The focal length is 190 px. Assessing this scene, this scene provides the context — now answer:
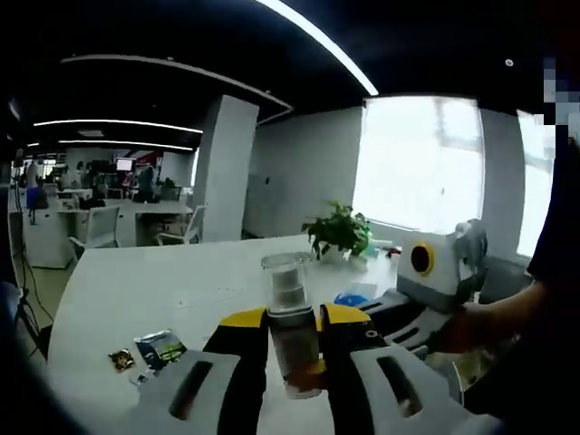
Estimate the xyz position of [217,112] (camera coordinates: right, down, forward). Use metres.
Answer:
(-1.197, -1.649, 2.535)

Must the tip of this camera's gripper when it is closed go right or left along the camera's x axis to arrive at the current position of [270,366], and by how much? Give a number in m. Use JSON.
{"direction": "left", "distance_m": 0.050}

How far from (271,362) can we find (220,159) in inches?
114.63

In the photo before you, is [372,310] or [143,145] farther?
[143,145]

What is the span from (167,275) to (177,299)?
0.628 ft

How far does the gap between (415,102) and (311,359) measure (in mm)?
2944

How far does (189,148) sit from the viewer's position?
5.231 metres

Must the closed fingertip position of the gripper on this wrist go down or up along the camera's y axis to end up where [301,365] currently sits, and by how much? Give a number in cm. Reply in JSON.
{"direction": "down", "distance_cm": 4.0}

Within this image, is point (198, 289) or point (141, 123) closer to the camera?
point (198, 289)

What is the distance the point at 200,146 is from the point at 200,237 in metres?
1.609

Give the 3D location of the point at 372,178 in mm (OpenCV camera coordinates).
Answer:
(1076, -525, 2444)

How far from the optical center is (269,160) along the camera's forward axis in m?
3.731

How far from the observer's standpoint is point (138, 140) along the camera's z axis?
392.3 centimetres

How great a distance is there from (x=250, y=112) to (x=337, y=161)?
1692 mm

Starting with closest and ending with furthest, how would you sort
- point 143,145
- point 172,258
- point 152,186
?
point 172,258, point 152,186, point 143,145

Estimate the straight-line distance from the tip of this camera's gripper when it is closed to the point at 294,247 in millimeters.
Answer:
1213

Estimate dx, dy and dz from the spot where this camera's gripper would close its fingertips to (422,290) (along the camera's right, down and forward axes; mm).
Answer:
(115, 13, 6)

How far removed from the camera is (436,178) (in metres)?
1.829

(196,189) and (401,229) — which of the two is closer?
(401,229)

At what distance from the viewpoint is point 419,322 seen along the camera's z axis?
112mm

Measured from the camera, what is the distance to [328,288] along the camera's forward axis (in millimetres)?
769

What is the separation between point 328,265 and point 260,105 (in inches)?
133.87

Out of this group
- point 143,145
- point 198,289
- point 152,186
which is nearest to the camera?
point 198,289

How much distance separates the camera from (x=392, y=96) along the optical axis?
2.030m

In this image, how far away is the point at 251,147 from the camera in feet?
10.018

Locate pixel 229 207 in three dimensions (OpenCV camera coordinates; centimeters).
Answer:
(-105.4, -15.3, 303.8)

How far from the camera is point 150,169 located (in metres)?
3.309
